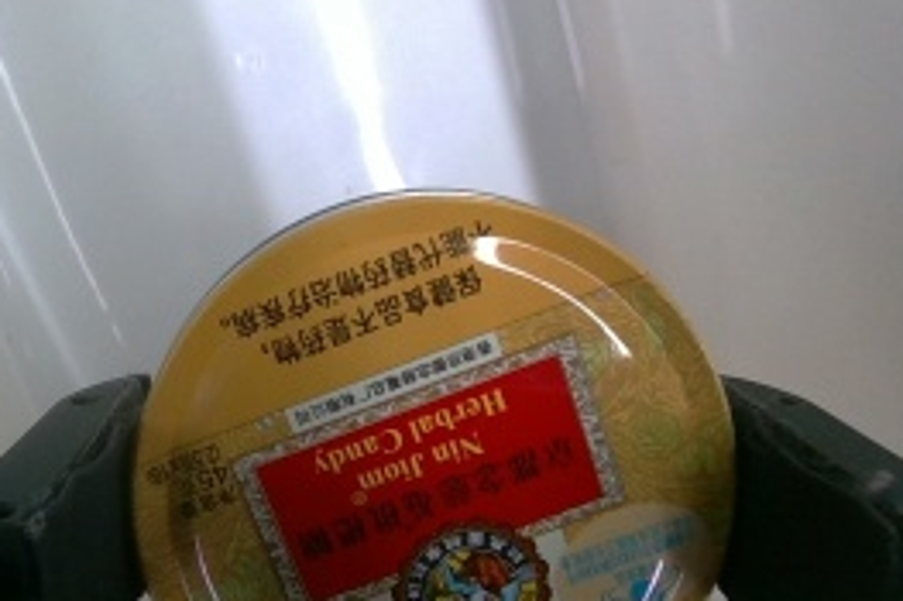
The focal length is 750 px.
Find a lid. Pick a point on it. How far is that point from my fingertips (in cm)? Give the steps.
Where the fingertips would meet: at (421, 438), depth ≈ 11.2 cm
Lid: at (437, 448), depth ≈ 7.1 cm
Forward = object depth − fingertip depth = 7.1 − 11.2 = -4.1 cm
Right of the fingertips ≈ -0.2 cm
Down from the fingertips ≈ -0.2 cm
Distance = √(forward² + right² + down²) = √((-4.1)² + (-0.2)² + (-0.2)²) = 4.1 cm
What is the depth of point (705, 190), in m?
0.19
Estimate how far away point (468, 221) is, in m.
0.07
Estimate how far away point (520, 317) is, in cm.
6.9
